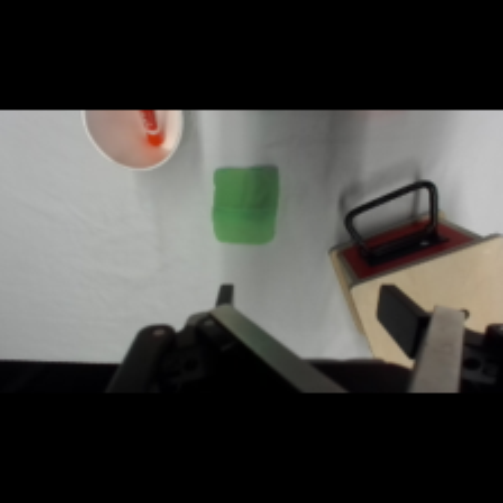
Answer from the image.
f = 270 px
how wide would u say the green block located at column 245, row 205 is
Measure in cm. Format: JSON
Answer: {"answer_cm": 7.5}
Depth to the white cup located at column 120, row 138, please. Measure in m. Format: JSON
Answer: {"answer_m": 0.280}
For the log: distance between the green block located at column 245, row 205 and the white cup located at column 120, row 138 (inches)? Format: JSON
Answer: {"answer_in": 5.9}
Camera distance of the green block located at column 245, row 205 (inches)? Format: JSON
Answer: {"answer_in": 12.7}
